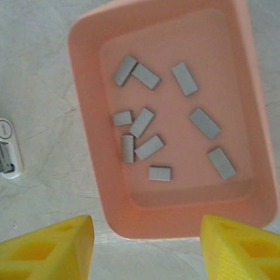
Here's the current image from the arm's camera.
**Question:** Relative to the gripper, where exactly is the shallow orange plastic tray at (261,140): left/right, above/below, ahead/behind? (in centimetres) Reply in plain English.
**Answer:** 8 centimetres right, 0 centimetres up and 8 centimetres forward to get there.

